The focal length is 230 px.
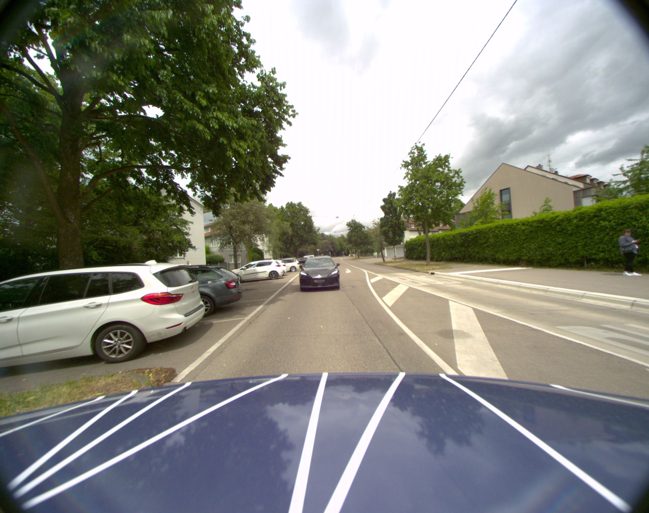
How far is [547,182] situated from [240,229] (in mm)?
34453

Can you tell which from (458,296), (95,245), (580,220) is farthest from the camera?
(95,245)

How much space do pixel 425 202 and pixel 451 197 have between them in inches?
72.8

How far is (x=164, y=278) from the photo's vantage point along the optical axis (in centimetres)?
421

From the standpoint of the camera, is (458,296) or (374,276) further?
(374,276)

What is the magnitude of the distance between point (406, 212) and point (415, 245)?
1176 cm

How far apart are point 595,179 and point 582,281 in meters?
37.9

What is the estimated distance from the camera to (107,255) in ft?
44.2

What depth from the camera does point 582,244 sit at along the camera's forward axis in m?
10.5

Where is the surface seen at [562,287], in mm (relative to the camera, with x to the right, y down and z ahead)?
(8079, 979, 7761)

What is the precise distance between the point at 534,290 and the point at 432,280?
484 centimetres

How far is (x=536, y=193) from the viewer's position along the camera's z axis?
2734 cm

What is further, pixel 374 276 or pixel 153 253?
pixel 153 253

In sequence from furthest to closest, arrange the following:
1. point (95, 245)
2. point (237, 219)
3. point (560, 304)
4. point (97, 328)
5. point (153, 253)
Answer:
point (237, 219) > point (153, 253) > point (95, 245) > point (560, 304) > point (97, 328)

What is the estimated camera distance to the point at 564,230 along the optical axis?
36.8ft

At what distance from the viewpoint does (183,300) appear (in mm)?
4376

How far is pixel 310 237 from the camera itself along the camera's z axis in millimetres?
53815

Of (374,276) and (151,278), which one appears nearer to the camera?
(151,278)

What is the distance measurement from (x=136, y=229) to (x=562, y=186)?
41559 mm

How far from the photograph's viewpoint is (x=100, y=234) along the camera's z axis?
12912mm

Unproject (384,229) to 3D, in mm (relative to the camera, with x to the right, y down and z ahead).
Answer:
(6783, -3420, 26064)

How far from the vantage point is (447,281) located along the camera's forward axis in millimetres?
11857

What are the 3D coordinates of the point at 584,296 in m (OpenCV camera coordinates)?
(7.34, 1.06, 6.48)
